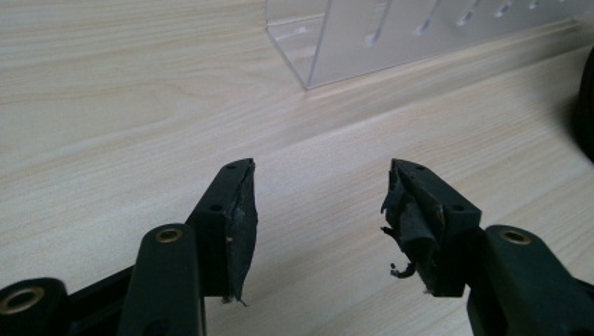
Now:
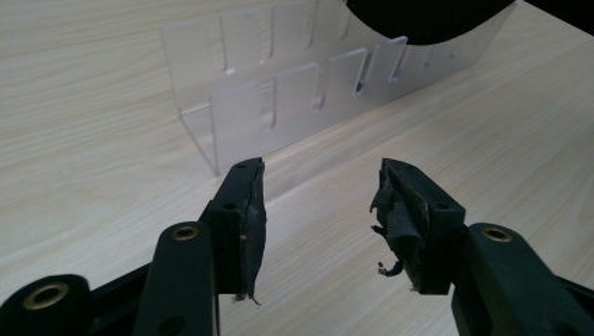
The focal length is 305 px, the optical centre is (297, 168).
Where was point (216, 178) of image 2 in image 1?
[303, 93]
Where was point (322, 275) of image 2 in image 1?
hidden
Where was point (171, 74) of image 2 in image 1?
out of view
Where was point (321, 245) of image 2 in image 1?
hidden
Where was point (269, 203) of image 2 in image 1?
[357, 124]
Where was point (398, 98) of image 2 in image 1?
[493, 41]
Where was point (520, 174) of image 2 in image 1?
out of view
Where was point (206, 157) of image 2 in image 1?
[294, 71]
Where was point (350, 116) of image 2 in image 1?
[443, 51]
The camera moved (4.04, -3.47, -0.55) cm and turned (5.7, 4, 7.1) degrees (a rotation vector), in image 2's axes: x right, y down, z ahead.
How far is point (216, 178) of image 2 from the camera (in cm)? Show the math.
Same point in image 1: (303, 93)
Lens distortion: small
With the camera's turn undone = (303, 93) rotated by (-5.7, -4, -7.1) degrees = (275, 125)
Disparity in x = 275 - 216 = 59 px
Pixels from centre = 275 - 297 = -22 px
Depth = (focal length × move right - pixels from centre × move ahead) / disparity = (305 × 4.04 - (-22) × (-0.55)) / 59 = (1232.2 - 12.1) / 59 = 1220.1 / 59 = 20.7 cm
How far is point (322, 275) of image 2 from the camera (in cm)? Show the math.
Same point in image 1: hidden, so can't triangulate
Estimated depth ≈ 17.4 cm
